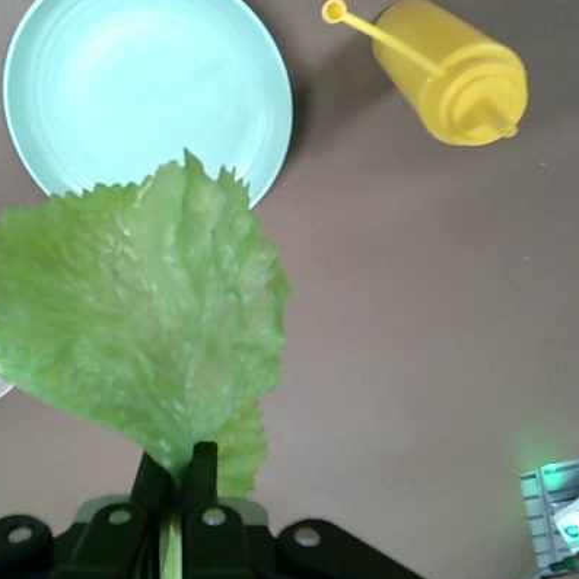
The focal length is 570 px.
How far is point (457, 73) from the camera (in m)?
0.25
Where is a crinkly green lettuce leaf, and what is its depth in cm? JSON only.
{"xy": [127, 304], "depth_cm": 14.4}
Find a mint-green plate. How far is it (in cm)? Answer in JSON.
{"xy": [140, 63], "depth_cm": 39.0}
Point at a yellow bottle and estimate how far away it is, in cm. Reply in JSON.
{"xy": [461, 79], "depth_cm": 24.7}
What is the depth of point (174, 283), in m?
0.15
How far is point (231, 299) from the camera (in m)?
0.16
